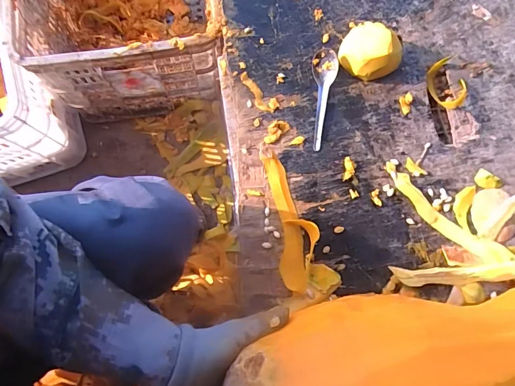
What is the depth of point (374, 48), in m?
0.540
